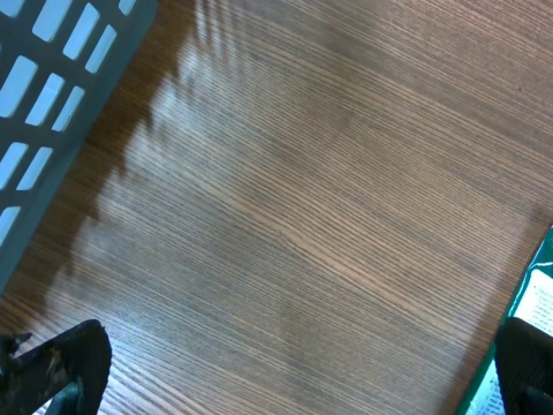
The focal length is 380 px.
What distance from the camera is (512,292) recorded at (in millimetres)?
246

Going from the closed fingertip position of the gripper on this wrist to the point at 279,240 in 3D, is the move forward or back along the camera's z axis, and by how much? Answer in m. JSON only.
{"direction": "forward", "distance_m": 0.162}

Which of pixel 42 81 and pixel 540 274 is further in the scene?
pixel 540 274

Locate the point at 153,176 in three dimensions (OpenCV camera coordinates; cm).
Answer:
(-8.3, -2.1, 26.2)

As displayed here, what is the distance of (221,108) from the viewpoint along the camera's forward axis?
0.259 metres

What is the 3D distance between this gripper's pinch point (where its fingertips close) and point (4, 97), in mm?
164

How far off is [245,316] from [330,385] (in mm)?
75

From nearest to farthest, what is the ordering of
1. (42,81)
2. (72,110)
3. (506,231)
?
(42,81) → (72,110) → (506,231)

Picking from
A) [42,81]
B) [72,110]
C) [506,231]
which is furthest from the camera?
[506,231]

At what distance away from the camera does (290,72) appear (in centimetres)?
25.7

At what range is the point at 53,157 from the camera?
23.4cm

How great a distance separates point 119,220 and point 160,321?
0.074 m

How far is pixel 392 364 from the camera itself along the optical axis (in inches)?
9.88

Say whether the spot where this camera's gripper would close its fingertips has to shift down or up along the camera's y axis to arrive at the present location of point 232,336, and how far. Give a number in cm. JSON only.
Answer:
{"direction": "down", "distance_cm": 5.4}

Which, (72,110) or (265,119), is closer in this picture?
(72,110)

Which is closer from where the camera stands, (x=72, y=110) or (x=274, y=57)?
(x=72, y=110)

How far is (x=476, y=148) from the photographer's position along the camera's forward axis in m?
0.248

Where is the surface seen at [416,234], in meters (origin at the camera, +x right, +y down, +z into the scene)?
(0.096, 0.019, 0.250)

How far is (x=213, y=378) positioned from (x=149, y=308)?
0.065 metres

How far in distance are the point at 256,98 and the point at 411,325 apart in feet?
0.620

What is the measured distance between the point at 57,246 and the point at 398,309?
238 millimetres

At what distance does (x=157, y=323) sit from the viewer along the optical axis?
0.262 m

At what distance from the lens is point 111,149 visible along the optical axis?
26.4 centimetres

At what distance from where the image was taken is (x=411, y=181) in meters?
0.251

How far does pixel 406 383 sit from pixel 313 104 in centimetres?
20.2

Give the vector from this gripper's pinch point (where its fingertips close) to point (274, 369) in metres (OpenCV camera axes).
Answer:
(-0.007, 0.077, 0.162)

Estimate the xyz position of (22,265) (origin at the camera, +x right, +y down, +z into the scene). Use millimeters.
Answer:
(-173, 40, 267)
